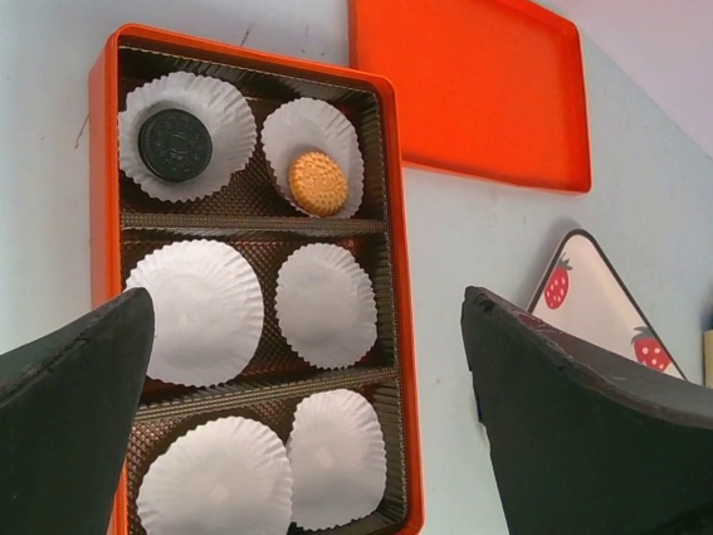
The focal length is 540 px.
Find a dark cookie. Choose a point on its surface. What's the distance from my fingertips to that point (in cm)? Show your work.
Where the fingertips would meet: pixel (306, 299), depth ≈ 14.9 cm
Dark cookie: pixel (174, 135), depth ≈ 34.2 cm
Forward = object depth - fingertip depth = 34.2 - 14.9 = 19.3 cm
Right of the fingertips ≈ -8.6 cm
Down from the fingertips ≈ -8.1 cm
Total distance = sqrt(forward^2 + right^2 + down^2) = sqrt(19.3^2 + (-8.6)^2 + (-8.1)^2) = 22.6 cm
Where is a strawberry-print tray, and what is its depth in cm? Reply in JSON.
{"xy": [585, 302], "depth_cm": 58.3}
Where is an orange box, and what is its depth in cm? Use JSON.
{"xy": [137, 37], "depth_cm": 30.0}
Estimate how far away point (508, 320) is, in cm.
11.5
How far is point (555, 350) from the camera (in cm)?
9.6
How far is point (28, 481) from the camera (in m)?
0.083
